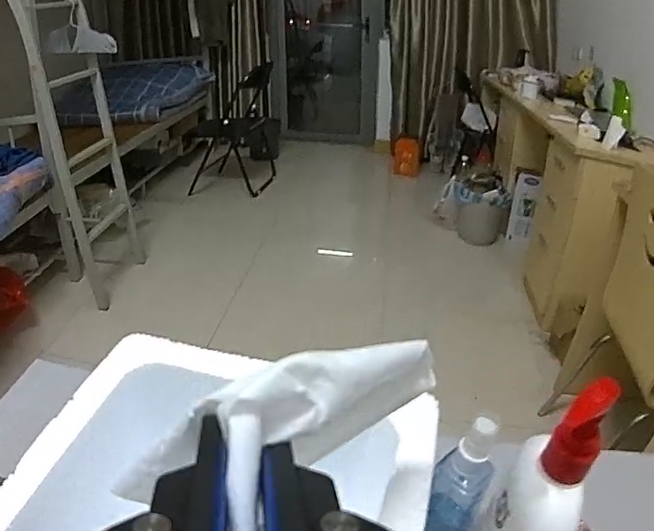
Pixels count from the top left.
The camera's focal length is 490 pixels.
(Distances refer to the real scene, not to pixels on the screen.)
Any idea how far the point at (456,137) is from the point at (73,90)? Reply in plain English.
Straight line: 2.51 m.
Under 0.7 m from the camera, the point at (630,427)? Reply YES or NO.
NO
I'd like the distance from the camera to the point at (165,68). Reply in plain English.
Looks like 3.17 m.
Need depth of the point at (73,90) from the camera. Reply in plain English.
Approximately 2.75 m.
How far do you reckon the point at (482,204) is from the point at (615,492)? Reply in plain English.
My estimate is 2.07 m.
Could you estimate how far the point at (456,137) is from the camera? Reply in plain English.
Looks like 3.11 m.
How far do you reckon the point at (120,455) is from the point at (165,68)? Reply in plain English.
roughly 3.46 m
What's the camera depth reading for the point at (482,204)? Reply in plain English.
About 2.30 m from the camera.
